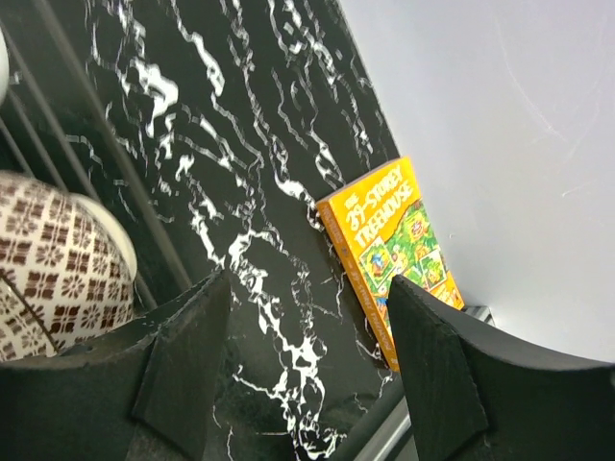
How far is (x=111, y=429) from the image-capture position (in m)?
0.063

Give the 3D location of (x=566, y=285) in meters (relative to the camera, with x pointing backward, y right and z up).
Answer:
(-0.456, 0.313, -0.063)

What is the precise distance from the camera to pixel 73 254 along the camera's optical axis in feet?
0.420

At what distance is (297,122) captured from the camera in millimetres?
374

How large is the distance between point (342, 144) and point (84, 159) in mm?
250

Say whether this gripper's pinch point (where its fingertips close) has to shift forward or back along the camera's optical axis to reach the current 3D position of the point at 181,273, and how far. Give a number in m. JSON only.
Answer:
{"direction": "forward", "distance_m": 0.131}

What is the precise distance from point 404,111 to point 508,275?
0.849 ft

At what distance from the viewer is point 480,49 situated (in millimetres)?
407

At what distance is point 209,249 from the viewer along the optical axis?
297 millimetres

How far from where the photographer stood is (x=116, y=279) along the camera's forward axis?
0.144m

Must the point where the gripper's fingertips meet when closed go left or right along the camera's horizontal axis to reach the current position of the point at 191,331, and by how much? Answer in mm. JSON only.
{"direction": "left", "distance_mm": 31}

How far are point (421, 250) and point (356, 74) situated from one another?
0.719ft

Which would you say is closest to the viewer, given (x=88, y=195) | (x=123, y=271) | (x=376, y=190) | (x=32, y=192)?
(x=32, y=192)

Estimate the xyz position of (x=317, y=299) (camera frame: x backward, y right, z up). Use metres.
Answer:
(-0.357, 0.006, -0.061)

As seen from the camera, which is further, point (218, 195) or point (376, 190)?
point (376, 190)

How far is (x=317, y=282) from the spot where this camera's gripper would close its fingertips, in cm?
21.3

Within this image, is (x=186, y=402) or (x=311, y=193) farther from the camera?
(x=311, y=193)

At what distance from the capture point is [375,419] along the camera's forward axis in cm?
38.2

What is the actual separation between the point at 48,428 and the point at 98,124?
10.13 inches

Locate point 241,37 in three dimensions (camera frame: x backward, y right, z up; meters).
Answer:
(-0.347, -0.065, 0.183)

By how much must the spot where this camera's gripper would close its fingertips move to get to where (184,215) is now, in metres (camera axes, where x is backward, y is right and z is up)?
(-0.139, -0.096, 0.034)

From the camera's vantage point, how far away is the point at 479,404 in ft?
0.223

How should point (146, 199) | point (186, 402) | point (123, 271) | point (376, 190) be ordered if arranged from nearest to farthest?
point (186, 402), point (123, 271), point (146, 199), point (376, 190)

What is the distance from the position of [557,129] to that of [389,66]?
0.209 metres

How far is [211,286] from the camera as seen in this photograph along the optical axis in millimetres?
127
